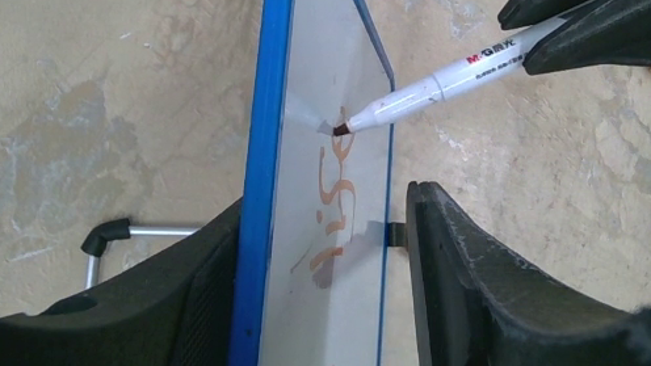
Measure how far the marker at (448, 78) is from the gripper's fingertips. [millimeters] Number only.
44
